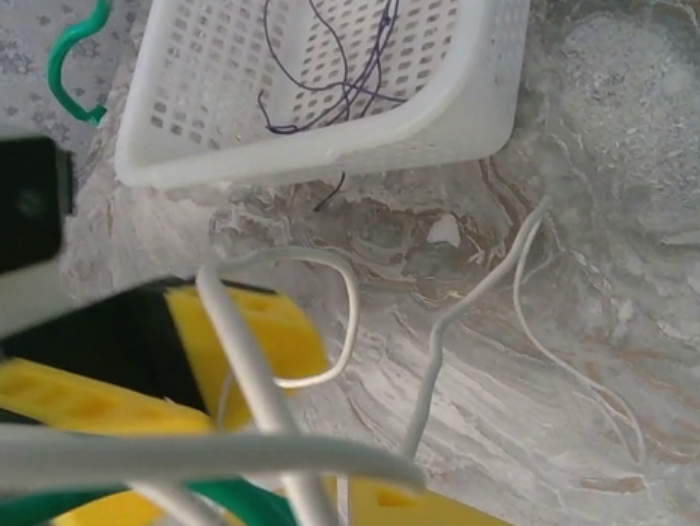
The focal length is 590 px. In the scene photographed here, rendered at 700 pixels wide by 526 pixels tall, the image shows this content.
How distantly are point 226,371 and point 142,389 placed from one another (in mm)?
33

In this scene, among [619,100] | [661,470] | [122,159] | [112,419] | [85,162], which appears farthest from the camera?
[85,162]

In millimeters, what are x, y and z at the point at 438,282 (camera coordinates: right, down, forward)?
(47, 11, 317)

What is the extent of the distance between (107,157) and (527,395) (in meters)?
0.543

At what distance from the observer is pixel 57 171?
18.6 cm

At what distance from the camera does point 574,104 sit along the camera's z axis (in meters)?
0.294

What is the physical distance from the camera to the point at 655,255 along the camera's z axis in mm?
250

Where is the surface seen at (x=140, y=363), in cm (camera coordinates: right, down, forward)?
(-7.6, 3.7, 20.9)

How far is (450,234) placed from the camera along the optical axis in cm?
32.0

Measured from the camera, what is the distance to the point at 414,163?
32.7 centimetres

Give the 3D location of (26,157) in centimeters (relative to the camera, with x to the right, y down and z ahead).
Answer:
(-9.8, -3.2, 17.5)

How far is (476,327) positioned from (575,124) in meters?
0.111

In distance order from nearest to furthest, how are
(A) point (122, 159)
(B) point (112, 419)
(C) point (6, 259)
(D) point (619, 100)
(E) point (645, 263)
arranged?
(B) point (112, 419)
(C) point (6, 259)
(E) point (645, 263)
(D) point (619, 100)
(A) point (122, 159)

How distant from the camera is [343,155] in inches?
9.63

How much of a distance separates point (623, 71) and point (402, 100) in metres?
0.127

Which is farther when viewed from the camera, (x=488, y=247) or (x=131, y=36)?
(x=131, y=36)

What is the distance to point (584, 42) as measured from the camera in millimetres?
300

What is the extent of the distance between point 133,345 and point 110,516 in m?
0.096

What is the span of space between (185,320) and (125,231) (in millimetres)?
407

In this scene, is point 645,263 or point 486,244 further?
point 486,244

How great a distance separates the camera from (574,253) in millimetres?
273

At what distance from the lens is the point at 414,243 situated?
0.335m

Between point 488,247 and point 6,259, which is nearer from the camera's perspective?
point 6,259
